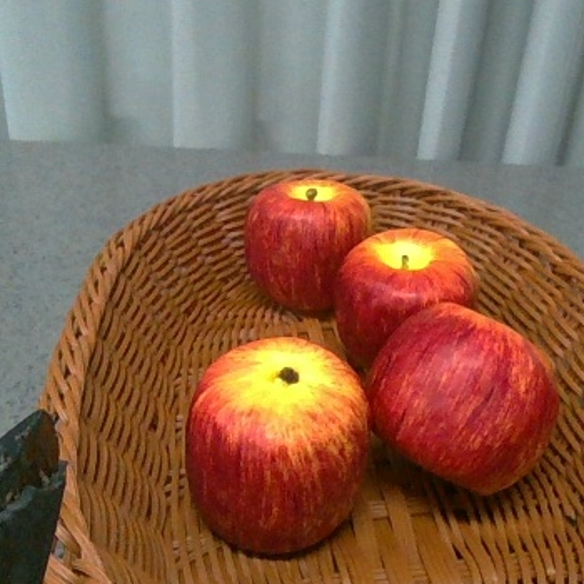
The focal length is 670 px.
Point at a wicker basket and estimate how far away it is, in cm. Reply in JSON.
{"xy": [441, 576], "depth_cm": 23.5}
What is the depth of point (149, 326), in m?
0.329
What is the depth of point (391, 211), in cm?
40.8
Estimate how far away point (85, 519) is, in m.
0.189
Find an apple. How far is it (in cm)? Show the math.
Location: (277, 417)
Edge pixels: (277, 337), (277, 553)
Size in pixels = 553 - 337 = 216 px
True size: about 7.6 cm
Distance = focal length * true size / size in pixels = 670 * 7.6 / 216 = 23.6 cm
